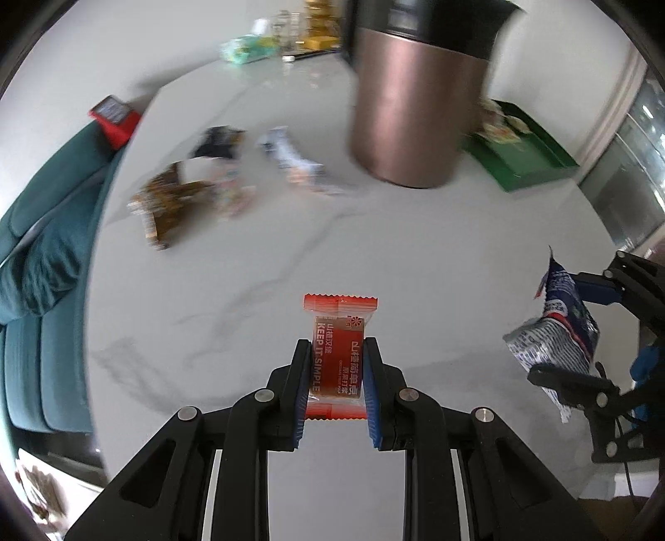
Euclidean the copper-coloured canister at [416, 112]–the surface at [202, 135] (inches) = 12.5
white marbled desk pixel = [249, 271]
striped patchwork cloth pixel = can't see any striped patchwork cloth
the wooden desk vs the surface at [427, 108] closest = no wooden desk in view
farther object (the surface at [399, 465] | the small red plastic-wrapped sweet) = surface at [399, 465]
